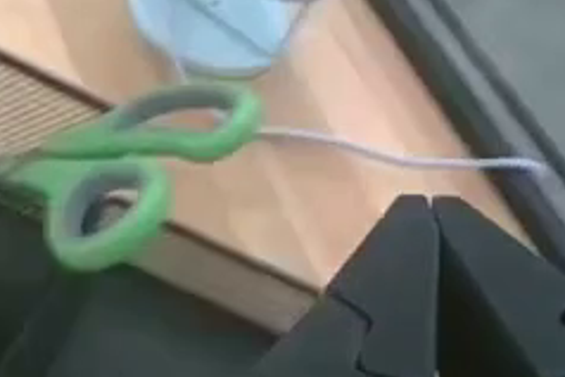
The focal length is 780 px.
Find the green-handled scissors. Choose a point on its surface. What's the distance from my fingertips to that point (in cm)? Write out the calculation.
Where the fingertips would meet: pixel (438, 239), depth ≈ 10.9 cm
Green-handled scissors: pixel (93, 160), depth ≈ 26.1 cm
Forward = object depth − fingertip depth = 26.1 − 10.9 = 15.2 cm
Right of the fingertips ≈ -10.2 cm
Down from the fingertips ≈ -0.1 cm
Distance = √(forward² + right² + down²) = √(15.2² + (-10.2)² + (-0.1)²) = 18.3 cm
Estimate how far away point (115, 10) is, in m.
0.477
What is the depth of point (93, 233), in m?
0.246
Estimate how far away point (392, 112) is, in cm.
52.9
